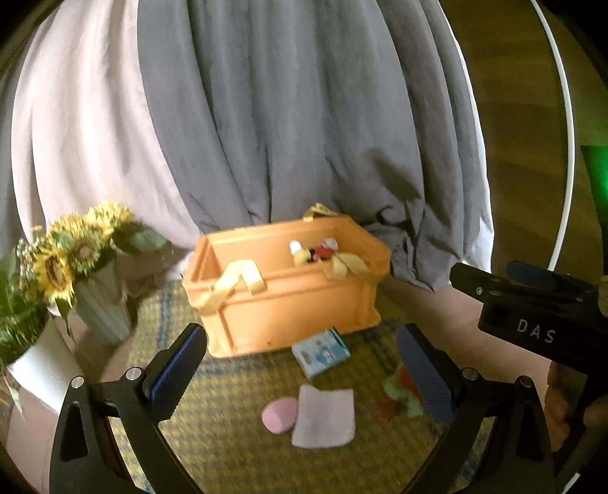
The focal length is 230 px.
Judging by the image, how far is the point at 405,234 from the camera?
53.3cm

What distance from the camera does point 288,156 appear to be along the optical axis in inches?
16.16

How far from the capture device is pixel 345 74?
347mm

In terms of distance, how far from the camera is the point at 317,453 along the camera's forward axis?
196 mm

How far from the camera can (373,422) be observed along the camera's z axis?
0.225 m

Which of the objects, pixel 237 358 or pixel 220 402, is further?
pixel 237 358

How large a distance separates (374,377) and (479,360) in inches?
7.58

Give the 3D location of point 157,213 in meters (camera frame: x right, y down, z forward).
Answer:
(-0.317, -0.099, 0.443)

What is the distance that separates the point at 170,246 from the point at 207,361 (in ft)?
0.877

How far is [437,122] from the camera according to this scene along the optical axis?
31.6 centimetres

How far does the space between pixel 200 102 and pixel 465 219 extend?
559 mm

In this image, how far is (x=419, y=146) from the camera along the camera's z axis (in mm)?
383

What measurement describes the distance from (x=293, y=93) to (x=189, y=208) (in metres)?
0.353

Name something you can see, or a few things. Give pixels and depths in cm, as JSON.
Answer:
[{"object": "rigid orange plastic crate", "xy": [266, 304], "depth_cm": 31.5}, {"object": "flat pale-blue printed packet", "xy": [321, 352], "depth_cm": 30.5}, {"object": "coarse yellow woven mat", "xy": [228, 437], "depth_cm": 21.4}]

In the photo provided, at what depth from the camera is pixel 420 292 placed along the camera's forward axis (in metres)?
0.467

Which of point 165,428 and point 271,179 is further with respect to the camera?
point 271,179

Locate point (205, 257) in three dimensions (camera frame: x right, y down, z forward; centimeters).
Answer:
(-16.0, -0.1, 37.0)

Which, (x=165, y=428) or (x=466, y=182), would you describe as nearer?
(x=165, y=428)
